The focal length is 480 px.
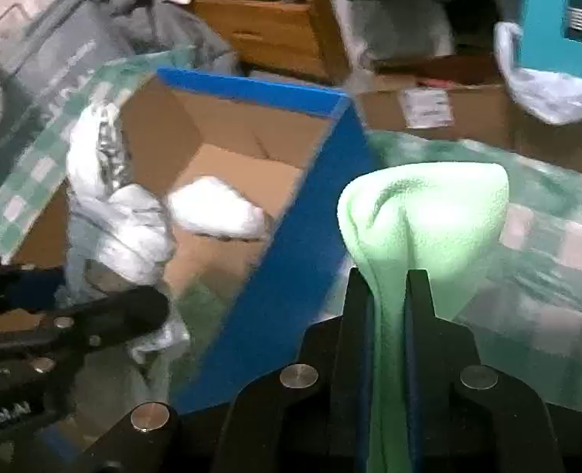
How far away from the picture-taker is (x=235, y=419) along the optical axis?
3.01 inches

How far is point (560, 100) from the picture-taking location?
0.449 meters

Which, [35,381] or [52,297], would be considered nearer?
[35,381]

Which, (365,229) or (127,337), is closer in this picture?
(365,229)

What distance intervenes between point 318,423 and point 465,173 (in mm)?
86

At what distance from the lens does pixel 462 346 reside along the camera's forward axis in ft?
0.301

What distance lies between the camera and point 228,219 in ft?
1.345

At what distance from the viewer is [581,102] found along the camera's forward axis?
43.6 cm

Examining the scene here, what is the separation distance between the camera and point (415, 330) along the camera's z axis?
9.7 cm

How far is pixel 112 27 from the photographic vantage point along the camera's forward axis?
707 millimetres

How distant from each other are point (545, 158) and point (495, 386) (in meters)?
0.642

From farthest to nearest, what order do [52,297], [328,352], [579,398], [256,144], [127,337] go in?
1. [256,144]
2. [579,398]
3. [52,297]
4. [127,337]
5. [328,352]

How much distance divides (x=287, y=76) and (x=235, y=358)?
2.942 ft

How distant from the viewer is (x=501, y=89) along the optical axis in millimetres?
661

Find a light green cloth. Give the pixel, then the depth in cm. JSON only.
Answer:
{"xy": [427, 222], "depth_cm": 13.3}

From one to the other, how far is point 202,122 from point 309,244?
22.4 cm

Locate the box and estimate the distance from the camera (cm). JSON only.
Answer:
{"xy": [281, 252], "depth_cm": 28.9}

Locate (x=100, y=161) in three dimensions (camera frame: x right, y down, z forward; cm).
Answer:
(-8.2, -2.9, 19.1)

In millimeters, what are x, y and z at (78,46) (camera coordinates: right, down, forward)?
(-354, -283, 670)

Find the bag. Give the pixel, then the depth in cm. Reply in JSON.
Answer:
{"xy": [111, 206], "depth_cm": 18.9}
